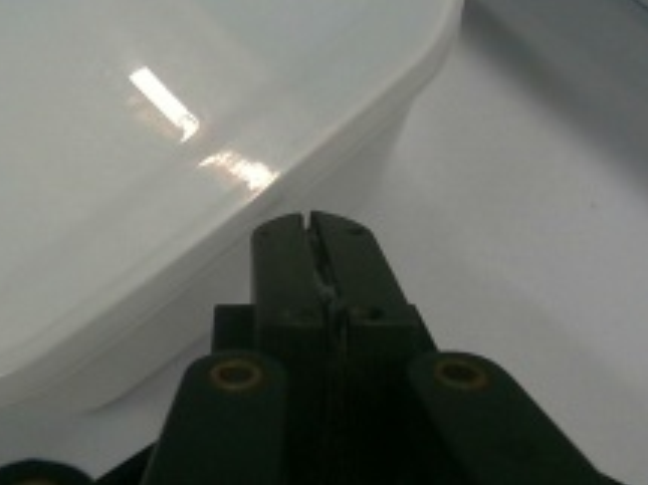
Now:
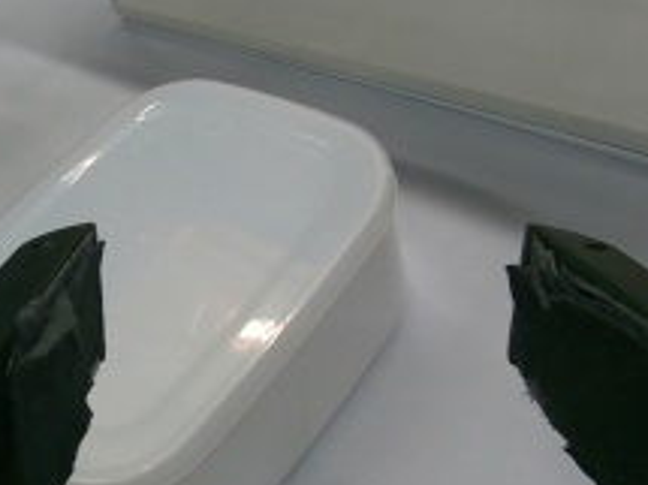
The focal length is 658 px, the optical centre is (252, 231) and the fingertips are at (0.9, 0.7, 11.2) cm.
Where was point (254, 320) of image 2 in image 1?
[218, 161]
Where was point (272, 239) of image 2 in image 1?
[257, 48]
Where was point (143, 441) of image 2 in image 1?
out of view
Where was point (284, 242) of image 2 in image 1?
[275, 59]
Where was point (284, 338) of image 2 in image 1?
[260, 204]
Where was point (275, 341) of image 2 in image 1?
[248, 205]
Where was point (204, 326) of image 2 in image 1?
[138, 139]
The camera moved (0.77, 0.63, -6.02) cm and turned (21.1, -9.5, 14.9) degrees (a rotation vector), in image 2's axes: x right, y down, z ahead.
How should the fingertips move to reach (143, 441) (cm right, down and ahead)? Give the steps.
In image 1: out of view, so can't triangulate
Depth ≈ 14.7 cm
Right of the camera = (x - centre x) · depth / focal length = (143 - 252) · 14.7 / 658 = -2.4 cm
Down from the camera = (y - centre y) · depth / focal length = (441 - 231) · 14.7 / 658 = 4.7 cm
From the fingertips = (right, down, depth) - fingertips = (-2.4, 4.7, 14.7) - (0.9, 0.7, 11.2) = (-3.3, 4.0, 3.5) cm
Between the fingers? no
